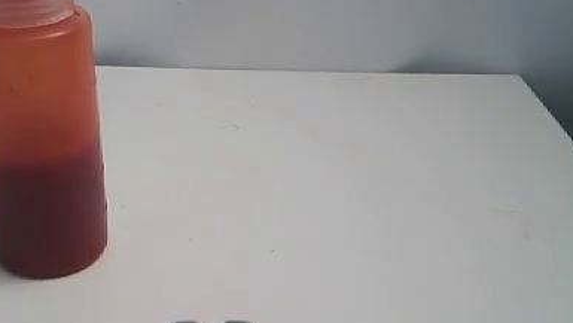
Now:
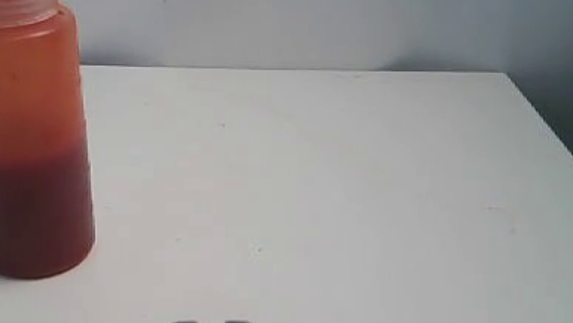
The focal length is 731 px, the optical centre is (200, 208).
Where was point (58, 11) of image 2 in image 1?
[74, 11]
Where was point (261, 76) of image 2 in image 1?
[273, 78]
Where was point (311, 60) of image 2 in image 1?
[324, 61]
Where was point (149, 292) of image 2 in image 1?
[162, 292]
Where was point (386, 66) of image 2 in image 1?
[398, 68]
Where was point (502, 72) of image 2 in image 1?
[516, 74]
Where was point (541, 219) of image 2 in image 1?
[555, 223]
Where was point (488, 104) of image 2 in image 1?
[502, 107]
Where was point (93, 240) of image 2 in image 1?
[105, 240]
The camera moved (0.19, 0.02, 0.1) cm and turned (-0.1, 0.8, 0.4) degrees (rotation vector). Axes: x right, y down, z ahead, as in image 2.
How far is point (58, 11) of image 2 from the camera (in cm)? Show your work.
Match in image 1: (74, 11)
Lens distortion: small
With the camera's turn undone = (74, 11) rotated by (0.1, -0.8, -0.4) degrees = (62, 10)
Disparity in x = 62 - 58 = 4 px, too small to triangulate
Depth by eye ≈ 39.1 cm
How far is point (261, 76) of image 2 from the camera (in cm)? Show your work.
Match in image 1: (273, 78)
Lens distortion: small
With the camera's turn undone = (273, 78) rotated by (0.1, -0.8, -0.4) degrees = (262, 76)
Disparity in x = 262 - 261 = 1 px, too small to triangulate
Depth by eye ≈ 72.1 cm
